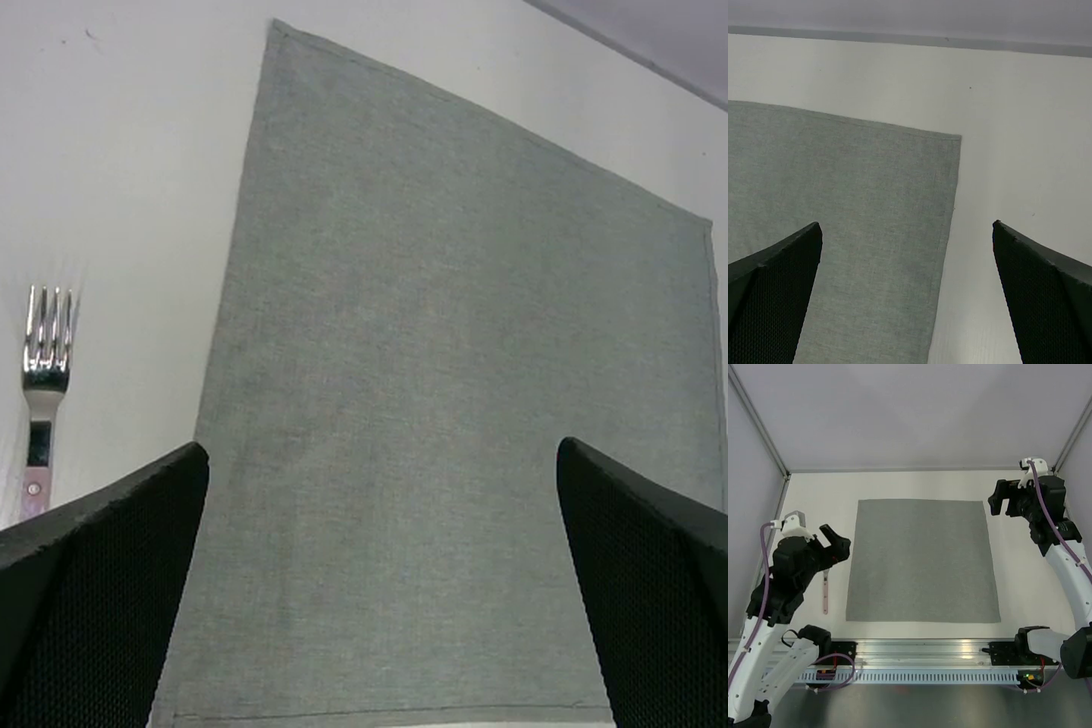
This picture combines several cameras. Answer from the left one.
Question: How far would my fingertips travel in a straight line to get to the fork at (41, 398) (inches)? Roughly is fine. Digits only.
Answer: 11

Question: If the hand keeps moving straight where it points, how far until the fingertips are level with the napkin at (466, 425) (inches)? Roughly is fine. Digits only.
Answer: 7

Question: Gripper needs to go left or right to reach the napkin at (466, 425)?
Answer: right

